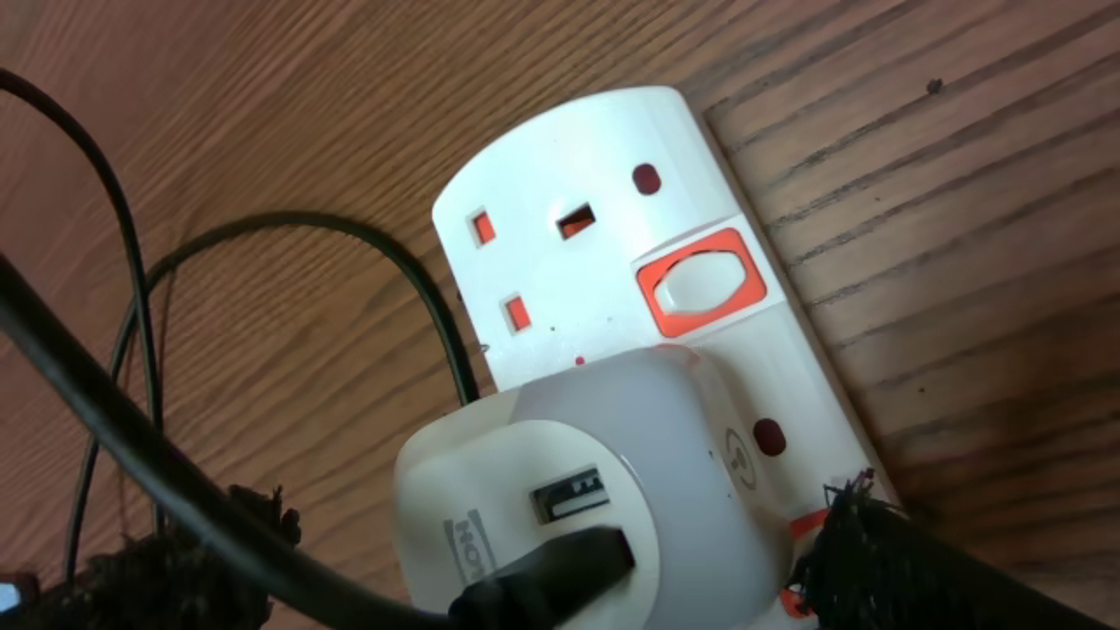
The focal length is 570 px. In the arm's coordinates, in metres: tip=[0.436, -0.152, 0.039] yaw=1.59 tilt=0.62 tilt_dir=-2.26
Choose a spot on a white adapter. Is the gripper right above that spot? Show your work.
White adapter: pixel (527, 473)
Spot straight below the gripper: (553, 521)
Gap right in the image ≈ -0.001 m
Gap up in the image ≈ 0.010 m
Image right, in the arm's axes = (cos(yaw), sin(yaw)) = (cos(1.59), sin(1.59)) = (-0.019, 1.000)
Image up, in the arm's axes = (-sin(yaw), cos(yaw)) = (-1.000, -0.019)
Move = gap right × image right + gap up × image up = -0.001 × (-0.019, 1.000) + 0.010 × (-1.000, -0.019) = (-0.010, -0.001) m
Goal = tip + move = (0.436, -0.152) + (-0.010, -0.001) = (0.426, -0.153) m
Distance to move = √((-0.010)² + (-0.001)²) = 0.010 m
Lined up (within 0.02 m)? 0.010 < 0.02, so yes
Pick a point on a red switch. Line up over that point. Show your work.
Red switch: pixel (804, 527)
Spot straight below the gripper: (553, 521)
Gap right in the image ≈ 0.036 m
Gap up in the image ≈ -0.004 m
Image right, in the arm's axes = (cos(yaw), sin(yaw)) = (cos(1.59), sin(1.59)) = (-0.019, 1.000)
Image up, in the arm's axes = (-sin(yaw), cos(yaw)) = (-1.000, -0.019)
Move = gap right × image right + gap up × image up = 0.036 × (-0.019, 1.000) + (-0.004) × (-1.000, -0.019) = (0.003, 0.036) m
Goal = tip + move = (0.436, -0.152) + (0.003, 0.036) = (0.439, -0.116) m
Distance to move = √(0.003² + 0.036²) = 0.036 m
Lined up before the move (within 0.02 m)? 0.036 ≥ 0.02, so no
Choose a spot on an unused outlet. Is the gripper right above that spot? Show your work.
Unused outlet: pixel (527, 263)
Spot straight below the gripper: (553, 521)
Gap right in the image ≈ -0.022 m
Gap up in the image ≈ 0.044 m
Image right, in the arm's axes = (cos(yaw), sin(yaw)) = (cos(1.59), sin(1.59)) = (-0.019, 1.000)
Image up, in the arm's axes = (-sin(yaw), cos(yaw)) = (-1.000, -0.019)
Move = gap right × image right + gap up × image up = -0.022 × (-0.019, 1.000) + 0.044 × (-1.000, -0.019) = (-0.044, -0.023) m
Goal = tip + move = (0.436, -0.152) + (-0.044, -0.023) = (0.392, -0.175) m
Distance to move = √((-0.044)² + (-0.023)²) = 0.050 m
Lined up (within 0.02 m)? 0.050 ≥ 0.02, so no
